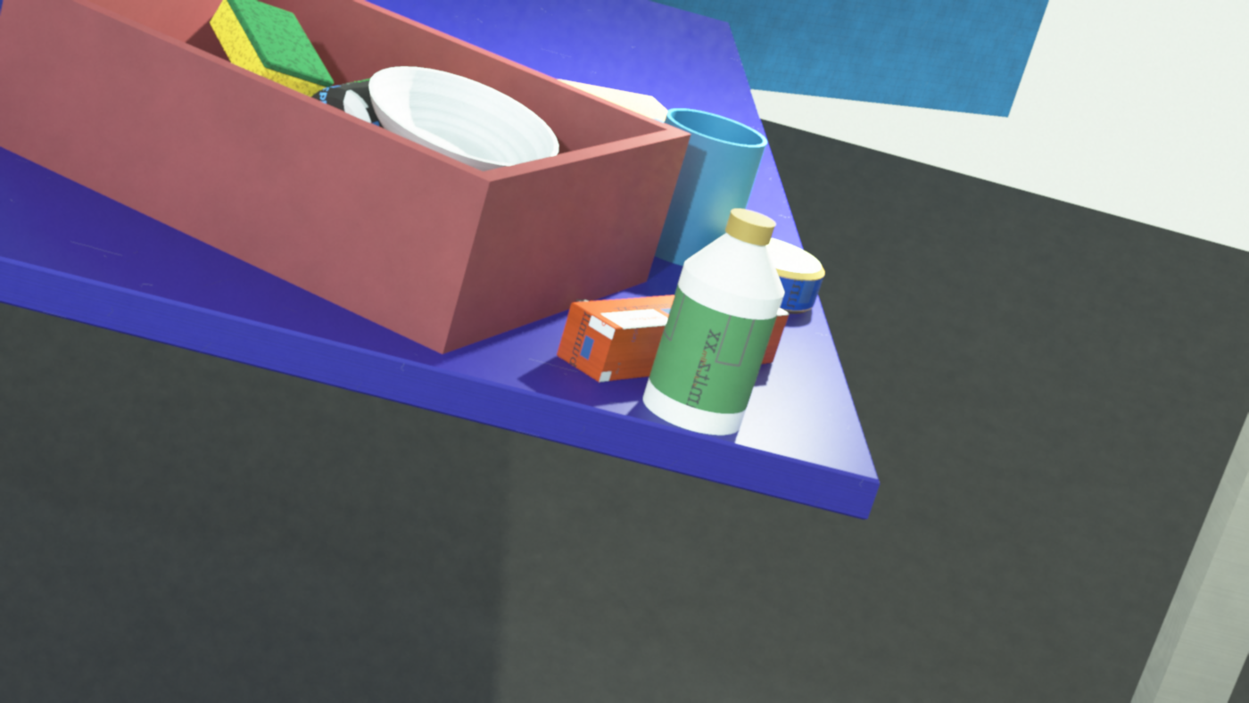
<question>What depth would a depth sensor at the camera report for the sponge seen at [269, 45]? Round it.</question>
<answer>1.6 m</answer>
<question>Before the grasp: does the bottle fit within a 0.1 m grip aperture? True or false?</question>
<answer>true</answer>
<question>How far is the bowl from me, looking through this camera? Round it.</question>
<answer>1.7 m</answer>
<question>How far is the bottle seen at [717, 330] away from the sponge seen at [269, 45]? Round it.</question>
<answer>0.4 m</answer>
